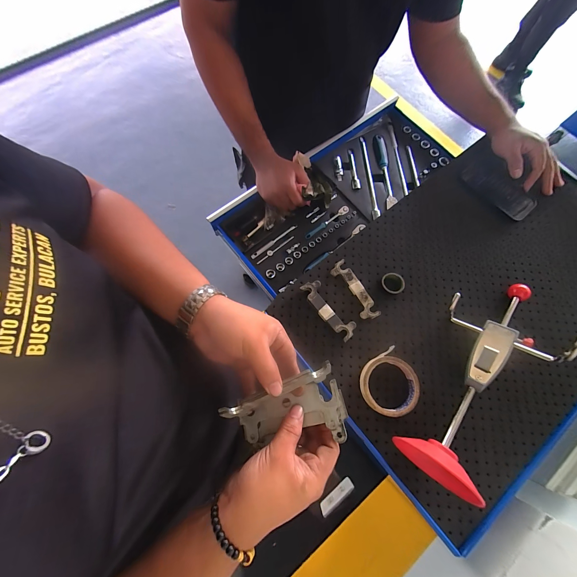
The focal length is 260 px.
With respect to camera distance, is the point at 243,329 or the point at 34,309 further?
the point at 243,329

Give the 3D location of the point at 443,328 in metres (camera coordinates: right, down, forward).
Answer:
(0.279, 0.072, 0.461)

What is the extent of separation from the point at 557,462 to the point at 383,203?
59.0 cm

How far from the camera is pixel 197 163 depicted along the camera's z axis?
1.829 m

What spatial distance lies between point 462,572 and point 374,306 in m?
0.424

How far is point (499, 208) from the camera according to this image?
0.524 metres

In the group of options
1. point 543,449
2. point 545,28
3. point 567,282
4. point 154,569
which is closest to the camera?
point 154,569

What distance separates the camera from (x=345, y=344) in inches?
17.65

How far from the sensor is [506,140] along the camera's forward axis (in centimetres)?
51.8

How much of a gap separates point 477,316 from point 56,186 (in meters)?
0.646

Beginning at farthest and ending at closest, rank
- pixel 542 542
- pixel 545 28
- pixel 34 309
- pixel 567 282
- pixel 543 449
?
pixel 545 28 → pixel 567 282 → pixel 543 449 → pixel 542 542 → pixel 34 309

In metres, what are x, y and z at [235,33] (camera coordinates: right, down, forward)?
(-0.099, -0.476, 0.477)

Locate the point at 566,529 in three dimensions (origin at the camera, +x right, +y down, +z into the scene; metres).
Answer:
(0.386, 0.335, 0.355)

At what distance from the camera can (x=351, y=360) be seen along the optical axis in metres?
0.440

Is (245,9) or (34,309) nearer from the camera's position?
(34,309)

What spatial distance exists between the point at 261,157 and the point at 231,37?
0.208 m

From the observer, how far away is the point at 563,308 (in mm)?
474

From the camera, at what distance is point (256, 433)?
1.004 ft

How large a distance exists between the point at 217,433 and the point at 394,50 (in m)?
2.432

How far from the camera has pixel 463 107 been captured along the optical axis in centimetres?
55.4

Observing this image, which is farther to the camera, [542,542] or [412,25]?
[412,25]

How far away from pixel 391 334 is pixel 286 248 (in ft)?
0.943

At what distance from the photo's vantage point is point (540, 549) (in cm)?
35.5
